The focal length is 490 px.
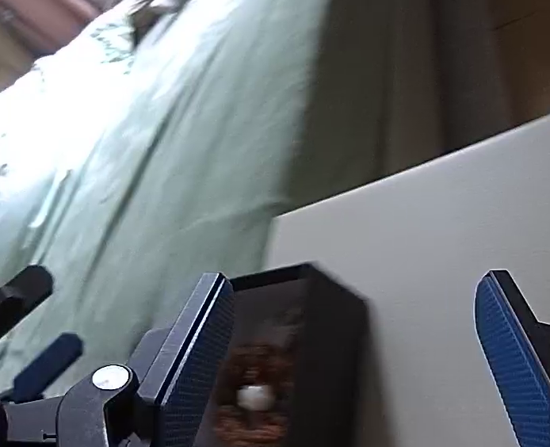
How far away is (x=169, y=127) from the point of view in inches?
29.48

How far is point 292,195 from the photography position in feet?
1.443

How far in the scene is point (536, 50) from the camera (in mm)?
848

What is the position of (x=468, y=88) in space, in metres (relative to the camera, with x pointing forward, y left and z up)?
(0.943, -0.407, 0.282)

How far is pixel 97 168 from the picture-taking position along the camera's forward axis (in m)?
0.963

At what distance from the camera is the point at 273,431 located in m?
0.253

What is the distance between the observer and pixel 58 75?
136.2 cm

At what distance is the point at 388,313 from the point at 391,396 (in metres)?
0.051

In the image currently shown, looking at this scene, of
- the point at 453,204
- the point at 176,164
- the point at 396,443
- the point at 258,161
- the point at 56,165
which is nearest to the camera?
the point at 396,443

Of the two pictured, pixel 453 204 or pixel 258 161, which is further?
pixel 258 161

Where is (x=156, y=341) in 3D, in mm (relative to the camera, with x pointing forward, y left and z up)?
(95, 24, -24)

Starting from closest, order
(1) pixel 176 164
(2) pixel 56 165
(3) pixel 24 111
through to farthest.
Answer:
1. (1) pixel 176 164
2. (2) pixel 56 165
3. (3) pixel 24 111

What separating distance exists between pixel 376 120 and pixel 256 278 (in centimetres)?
38.5

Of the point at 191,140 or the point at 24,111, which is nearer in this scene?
the point at 191,140

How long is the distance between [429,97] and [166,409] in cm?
81.1

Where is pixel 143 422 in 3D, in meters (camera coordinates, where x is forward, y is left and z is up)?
(0.075, 0.023, -0.033)

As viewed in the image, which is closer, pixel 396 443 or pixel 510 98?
pixel 396 443

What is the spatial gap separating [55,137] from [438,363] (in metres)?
1.139

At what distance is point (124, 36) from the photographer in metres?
1.499

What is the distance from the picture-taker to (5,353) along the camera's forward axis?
83.7cm

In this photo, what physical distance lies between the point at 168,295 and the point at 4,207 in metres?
0.670

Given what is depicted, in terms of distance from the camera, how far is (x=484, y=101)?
0.893 metres

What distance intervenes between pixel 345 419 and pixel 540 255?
0.132 m
